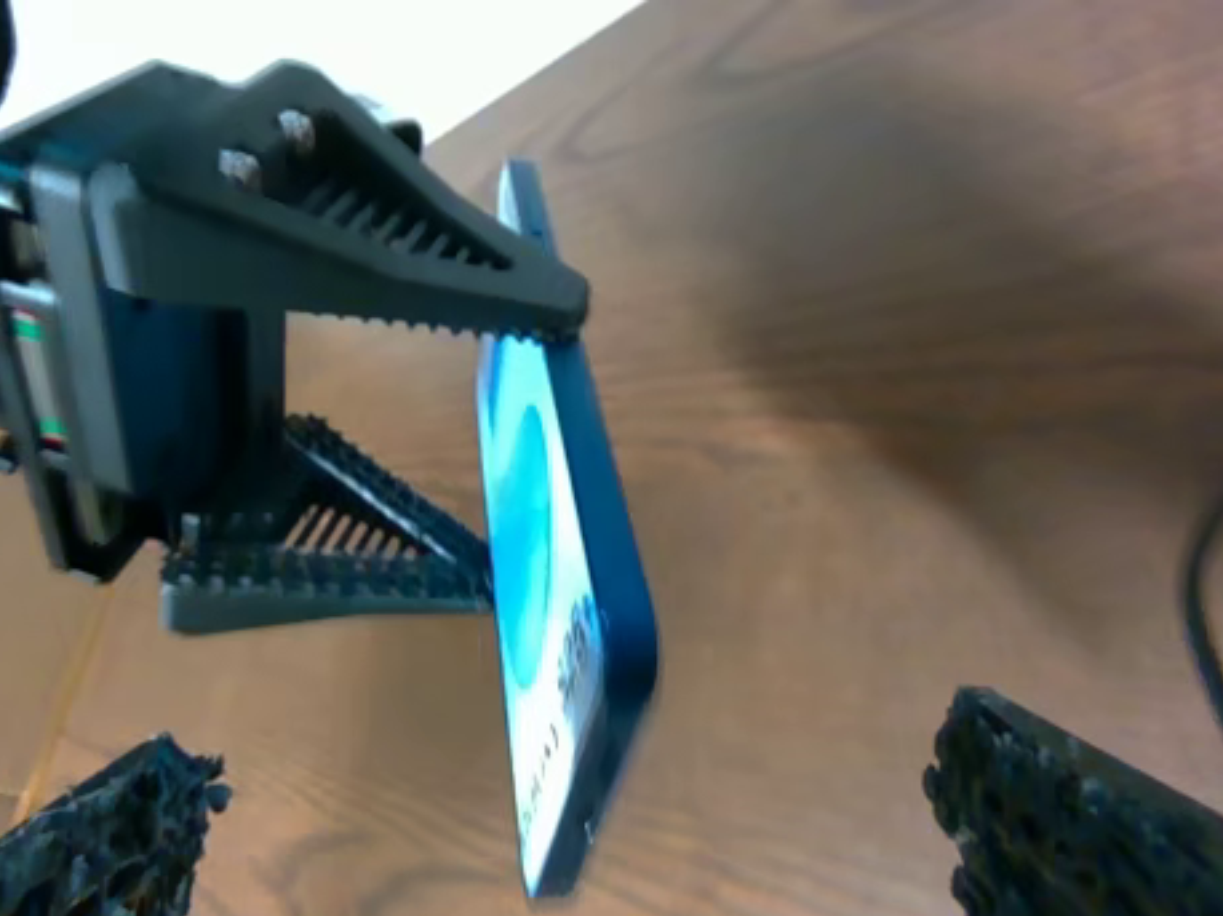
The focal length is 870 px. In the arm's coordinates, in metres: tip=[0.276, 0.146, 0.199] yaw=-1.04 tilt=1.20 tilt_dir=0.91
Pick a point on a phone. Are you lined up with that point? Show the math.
Phone: at (575, 612)
Going straight down, the gripper lands: below the picture
Offset right in the picture ≈ -0.001 m
Offset up in the picture ≈ 0.025 m
Picture right, in the arm's axes = (cos(yaw), sin(yaw)) = (cos(-1.04), sin(-1.04)) = (0.506, -0.862)
Picture up, in the arm's axes = (-sin(yaw), cos(yaw)) = (0.862, 0.506)
Move = offset right · picture right + offset up · picture up = -0.001 · (0.506, -0.862) + 0.025 · (0.862, 0.506) = (0.021, 0.014) m
Target = tip + move = (0.276, 0.146) + (0.021, 0.014) = (0.297, 0.160) m
Length of the move = √(0.021² + 0.014²) = 0.025 m
Lined up (within 0.02 m)? 0.025 ≥ 0.02, so no
